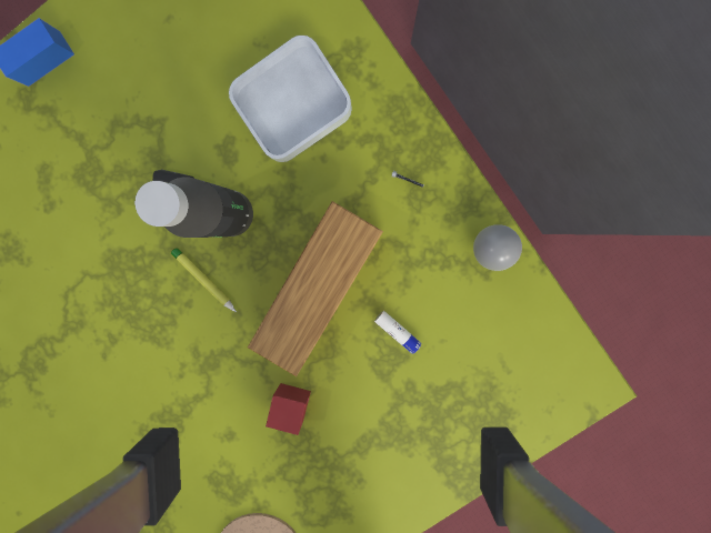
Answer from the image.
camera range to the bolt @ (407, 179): 15.4in
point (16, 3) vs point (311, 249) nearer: point (311, 249)
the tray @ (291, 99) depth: 15.4in
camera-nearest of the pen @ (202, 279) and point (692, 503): the pen @ (202, 279)
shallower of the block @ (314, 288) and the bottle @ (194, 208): the bottle
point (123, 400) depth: 16.9in
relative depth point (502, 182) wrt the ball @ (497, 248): 33.1in
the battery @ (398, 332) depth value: 15.5in
